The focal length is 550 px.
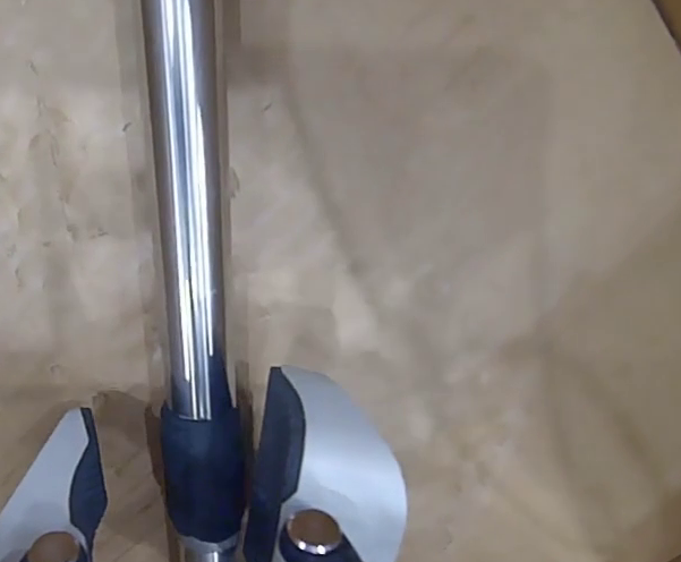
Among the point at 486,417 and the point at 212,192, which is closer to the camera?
the point at 212,192

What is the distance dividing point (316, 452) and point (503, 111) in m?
0.086

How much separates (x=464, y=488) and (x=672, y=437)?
2.36 inches

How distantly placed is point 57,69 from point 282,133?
4.9 centimetres

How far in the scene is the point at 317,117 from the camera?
4.91 inches

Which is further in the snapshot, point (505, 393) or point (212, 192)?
point (505, 393)

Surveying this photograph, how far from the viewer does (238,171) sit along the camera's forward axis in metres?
0.125

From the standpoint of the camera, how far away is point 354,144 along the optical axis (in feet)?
0.421

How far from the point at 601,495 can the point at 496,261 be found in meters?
0.083

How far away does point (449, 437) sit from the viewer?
0.511ft

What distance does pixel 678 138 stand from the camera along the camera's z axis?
0.146 metres

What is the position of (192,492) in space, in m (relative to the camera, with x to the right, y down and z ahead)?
(-0.035, 0.051, 0.124)

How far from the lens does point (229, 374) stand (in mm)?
125

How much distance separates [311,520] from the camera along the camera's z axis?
7.9cm

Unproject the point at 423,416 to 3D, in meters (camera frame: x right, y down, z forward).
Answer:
(0.022, 0.036, 0.152)

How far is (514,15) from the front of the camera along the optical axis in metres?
0.130

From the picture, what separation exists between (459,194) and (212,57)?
62mm

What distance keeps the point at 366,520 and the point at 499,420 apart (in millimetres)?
76

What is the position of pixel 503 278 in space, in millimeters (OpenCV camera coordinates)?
(38, 0, 145)

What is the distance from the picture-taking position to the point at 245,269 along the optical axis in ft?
0.431

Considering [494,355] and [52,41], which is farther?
[494,355]
